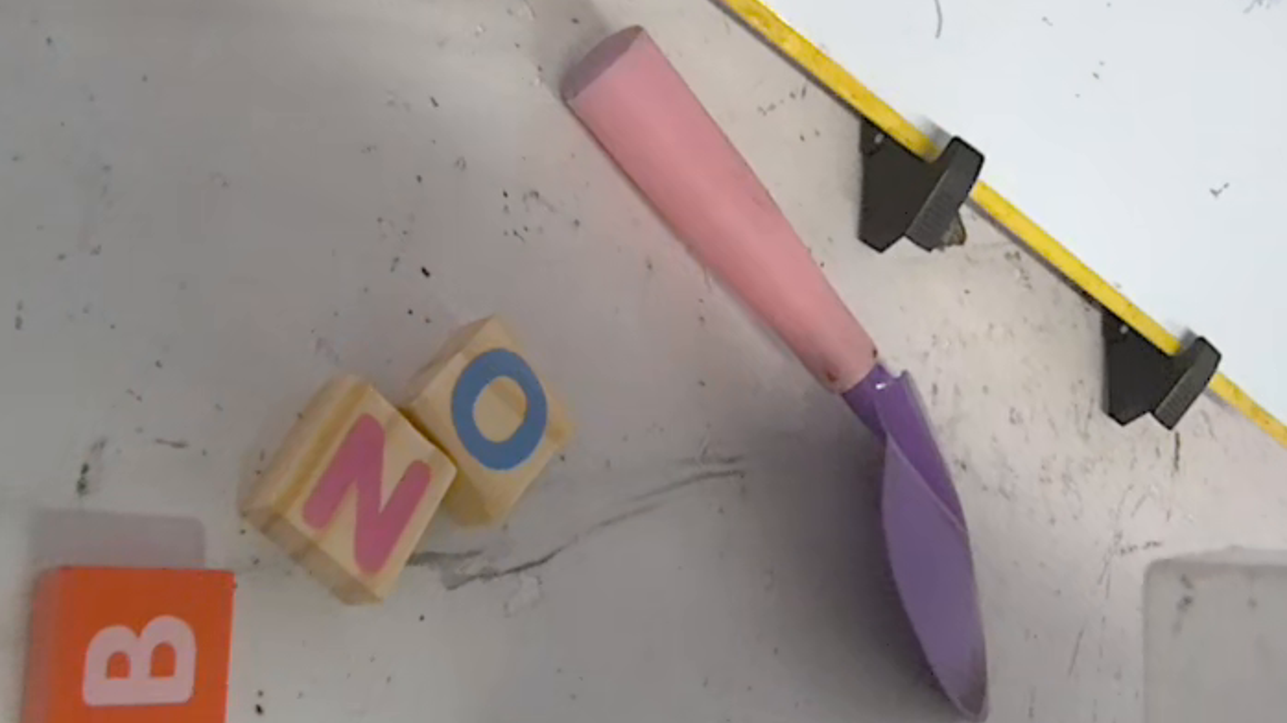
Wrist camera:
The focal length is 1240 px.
**From the camera's view, would pushing the purple trowel on its left side make it slide toward the block at (351, 489)?**
No.

**If this photo were printed on clear film and viewed from the back, would the block at (351, 489) be on the right or left of the purple trowel?**
Right.

**Using the usual image convention with the origin at the top-left corner, which has a smaller row index: the block at (351, 489) or the purple trowel?**
The purple trowel.

